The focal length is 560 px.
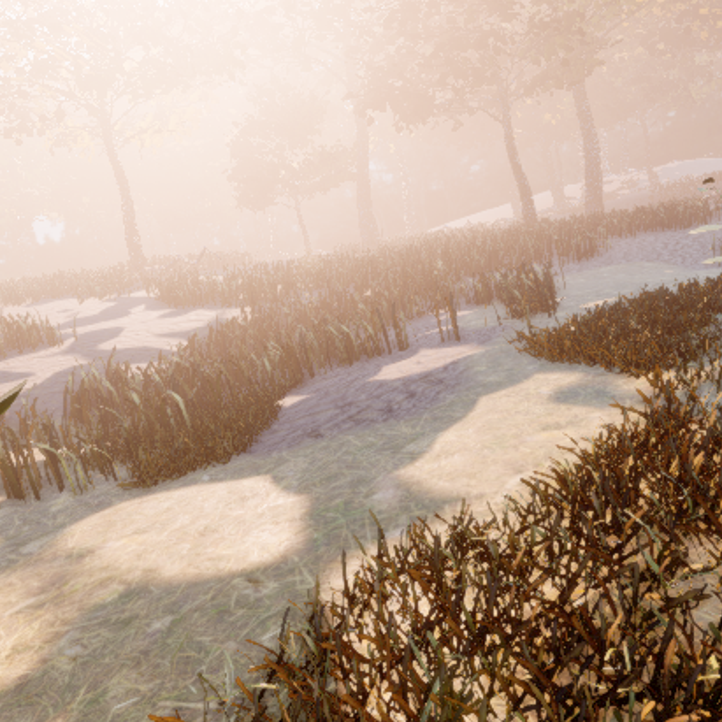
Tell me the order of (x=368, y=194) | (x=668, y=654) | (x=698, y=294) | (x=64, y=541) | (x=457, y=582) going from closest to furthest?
(x=668, y=654) < (x=457, y=582) < (x=64, y=541) < (x=698, y=294) < (x=368, y=194)

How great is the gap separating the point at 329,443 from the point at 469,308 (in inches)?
465

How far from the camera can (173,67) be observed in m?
30.5

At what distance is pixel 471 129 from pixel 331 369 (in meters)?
52.4

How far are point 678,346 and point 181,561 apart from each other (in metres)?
7.09

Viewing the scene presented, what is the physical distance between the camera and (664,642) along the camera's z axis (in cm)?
277

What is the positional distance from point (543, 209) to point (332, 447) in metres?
68.8

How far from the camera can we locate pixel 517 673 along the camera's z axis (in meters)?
3.21

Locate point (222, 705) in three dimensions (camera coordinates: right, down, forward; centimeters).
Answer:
(-79, 195, 319)

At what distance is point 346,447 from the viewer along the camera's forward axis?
7796 millimetres

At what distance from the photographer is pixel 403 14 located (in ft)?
106

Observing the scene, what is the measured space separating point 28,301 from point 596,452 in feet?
116

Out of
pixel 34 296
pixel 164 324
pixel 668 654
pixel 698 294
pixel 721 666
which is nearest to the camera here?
pixel 668 654

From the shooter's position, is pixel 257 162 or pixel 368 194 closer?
pixel 257 162

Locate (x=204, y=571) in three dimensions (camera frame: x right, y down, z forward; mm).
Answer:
(-1472, 1972, 5236)

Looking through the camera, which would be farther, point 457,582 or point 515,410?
point 515,410

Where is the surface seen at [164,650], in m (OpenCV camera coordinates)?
(-1.48, 2.16, 4.18)

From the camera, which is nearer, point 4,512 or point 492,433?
point 492,433

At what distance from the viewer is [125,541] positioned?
640cm

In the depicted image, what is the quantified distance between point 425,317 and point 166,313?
1167 centimetres

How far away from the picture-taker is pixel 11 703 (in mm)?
3986

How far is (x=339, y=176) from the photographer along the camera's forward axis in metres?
43.7

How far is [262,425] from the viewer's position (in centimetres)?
999
